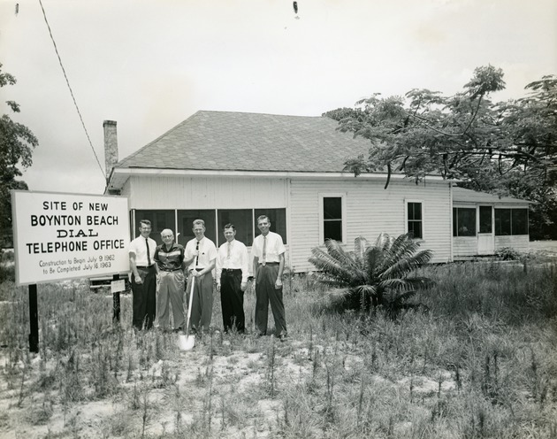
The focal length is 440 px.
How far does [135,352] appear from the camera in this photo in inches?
243

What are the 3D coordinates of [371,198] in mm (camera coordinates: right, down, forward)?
(3306, -736, 15734)

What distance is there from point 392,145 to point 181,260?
4557 millimetres

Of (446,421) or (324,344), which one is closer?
(446,421)

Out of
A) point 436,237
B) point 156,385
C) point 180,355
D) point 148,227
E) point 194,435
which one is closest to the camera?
point 194,435

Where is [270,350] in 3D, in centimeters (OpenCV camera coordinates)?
(-10, 178, 602)

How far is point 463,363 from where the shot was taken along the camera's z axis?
554 cm

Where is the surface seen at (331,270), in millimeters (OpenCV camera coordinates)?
(1071, 1018, 8891)

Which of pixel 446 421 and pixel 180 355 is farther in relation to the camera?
pixel 180 355

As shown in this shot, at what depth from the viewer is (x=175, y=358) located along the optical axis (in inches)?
232

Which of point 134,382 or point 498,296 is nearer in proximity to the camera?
point 134,382

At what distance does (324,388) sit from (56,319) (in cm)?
571

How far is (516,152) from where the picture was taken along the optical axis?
29.3 ft

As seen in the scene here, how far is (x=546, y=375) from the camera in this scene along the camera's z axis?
4.96 meters

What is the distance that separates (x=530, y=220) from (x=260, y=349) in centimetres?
3906

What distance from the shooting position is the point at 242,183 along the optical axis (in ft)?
44.8

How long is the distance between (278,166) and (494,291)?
7183 mm

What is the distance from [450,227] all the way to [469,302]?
933 cm

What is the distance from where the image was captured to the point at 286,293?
10.6 m

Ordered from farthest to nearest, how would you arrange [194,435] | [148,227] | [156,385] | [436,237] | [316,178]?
[436,237] > [316,178] > [148,227] > [156,385] > [194,435]

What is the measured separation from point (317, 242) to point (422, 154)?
6.49 meters

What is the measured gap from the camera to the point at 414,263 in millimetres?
8727

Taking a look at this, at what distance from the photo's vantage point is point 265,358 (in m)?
5.95
